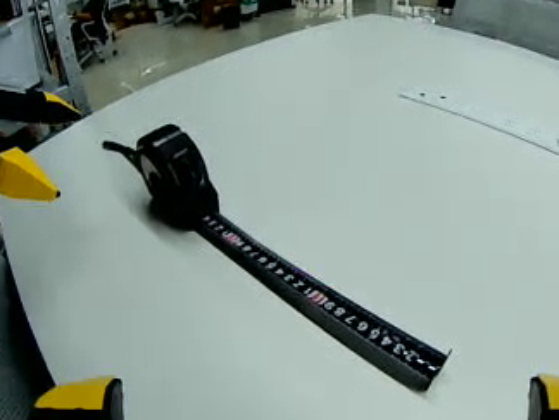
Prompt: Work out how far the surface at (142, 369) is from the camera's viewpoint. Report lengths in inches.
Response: 9.3 in

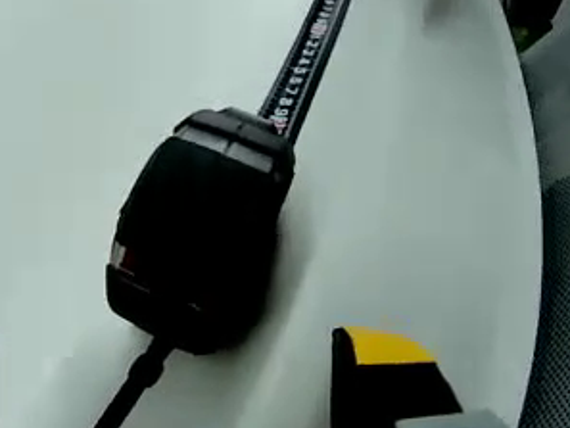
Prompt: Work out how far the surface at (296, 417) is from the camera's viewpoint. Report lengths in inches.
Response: 6.5 in

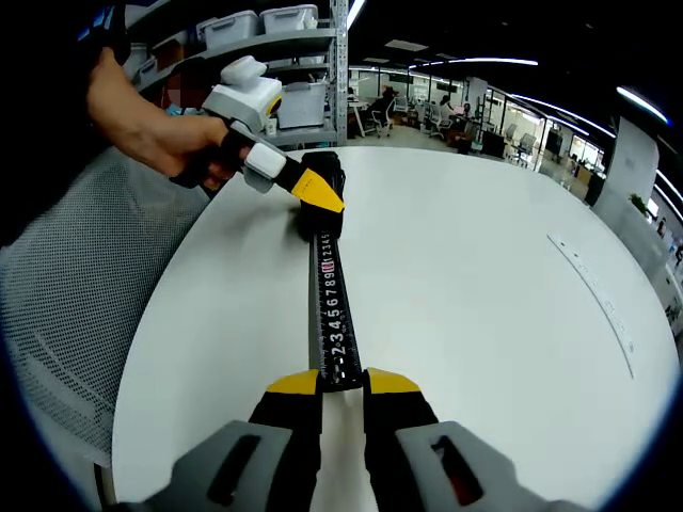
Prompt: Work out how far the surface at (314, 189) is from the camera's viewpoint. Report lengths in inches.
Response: 7.7 in

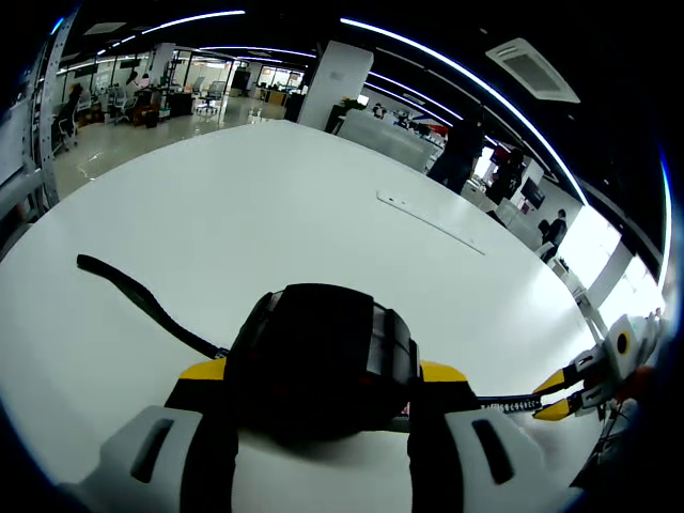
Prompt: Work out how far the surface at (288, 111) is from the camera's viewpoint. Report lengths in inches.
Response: 173.2 in

